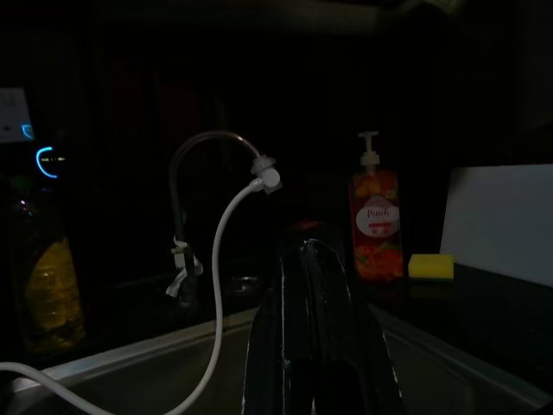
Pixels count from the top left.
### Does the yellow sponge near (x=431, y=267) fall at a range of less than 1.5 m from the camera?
Yep.

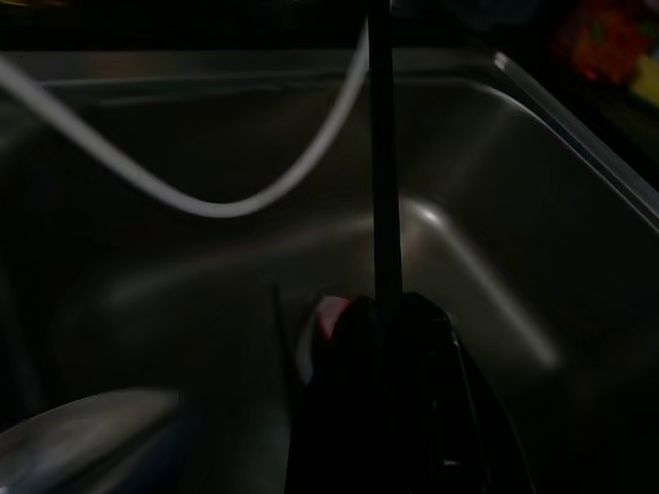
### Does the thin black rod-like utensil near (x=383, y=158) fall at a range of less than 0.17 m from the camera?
Yep.

